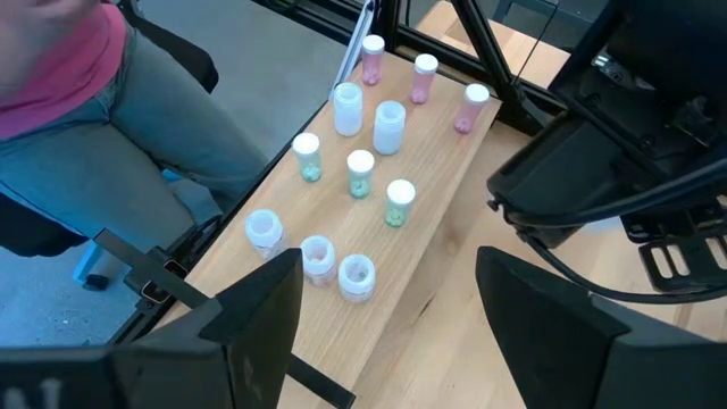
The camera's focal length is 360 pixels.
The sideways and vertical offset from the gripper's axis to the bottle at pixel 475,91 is 0.112 metres to the right and 0.030 metres up.
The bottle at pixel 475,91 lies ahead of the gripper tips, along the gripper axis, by 0.337 metres.
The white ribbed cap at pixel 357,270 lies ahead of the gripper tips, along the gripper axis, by 0.184 metres.
